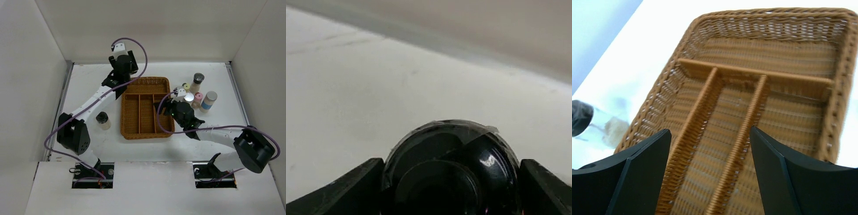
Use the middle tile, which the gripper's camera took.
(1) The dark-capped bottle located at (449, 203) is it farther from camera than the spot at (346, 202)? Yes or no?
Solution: Yes
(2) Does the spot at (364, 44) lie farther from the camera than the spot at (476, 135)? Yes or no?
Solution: Yes
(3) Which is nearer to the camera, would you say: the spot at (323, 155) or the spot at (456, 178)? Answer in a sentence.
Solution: The spot at (456, 178) sits closer.
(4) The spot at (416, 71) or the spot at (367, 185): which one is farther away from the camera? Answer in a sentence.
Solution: The farther one is the spot at (416, 71).
